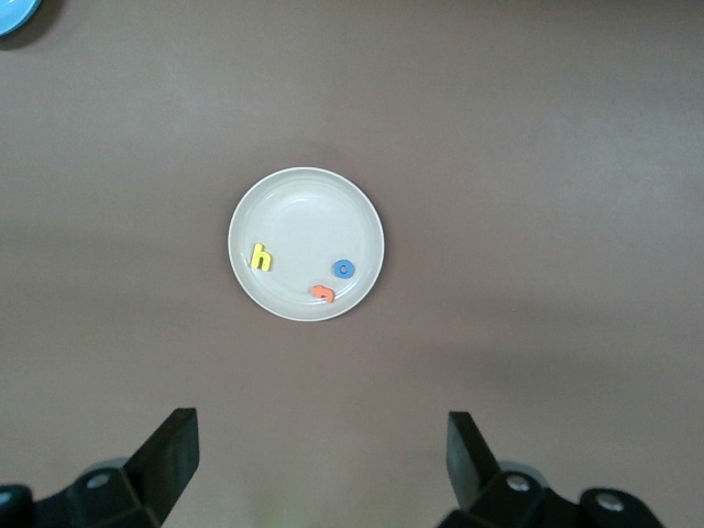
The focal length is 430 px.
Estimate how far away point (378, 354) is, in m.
0.591
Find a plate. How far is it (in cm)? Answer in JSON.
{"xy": [306, 233], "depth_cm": 55.8}
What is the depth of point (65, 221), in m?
0.573
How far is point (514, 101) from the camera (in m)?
0.522
